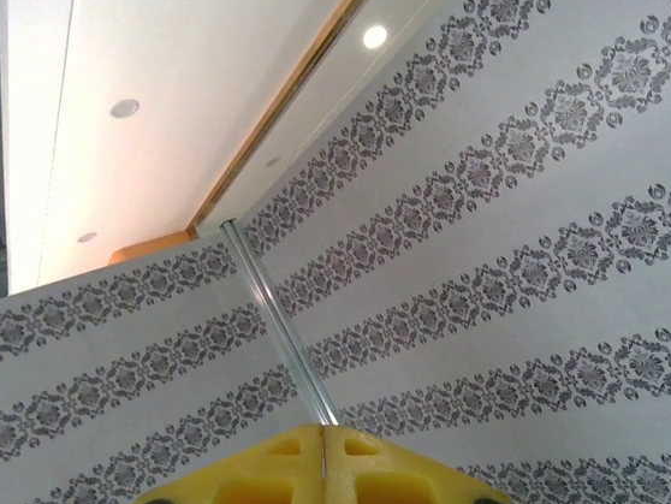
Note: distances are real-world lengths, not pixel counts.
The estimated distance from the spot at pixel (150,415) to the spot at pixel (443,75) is 66.7 cm.
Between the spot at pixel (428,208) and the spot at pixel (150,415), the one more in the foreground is the spot at pixel (428,208).
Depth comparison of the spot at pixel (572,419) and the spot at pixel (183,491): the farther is the spot at pixel (572,419).
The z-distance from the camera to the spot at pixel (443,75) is 57.5 cm.
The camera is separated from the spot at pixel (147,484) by 70.9 cm.
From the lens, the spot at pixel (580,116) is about 48.4 cm away.
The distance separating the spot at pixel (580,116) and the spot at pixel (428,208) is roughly 21.3 cm.
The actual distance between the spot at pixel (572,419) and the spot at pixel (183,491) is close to 62.4 cm.
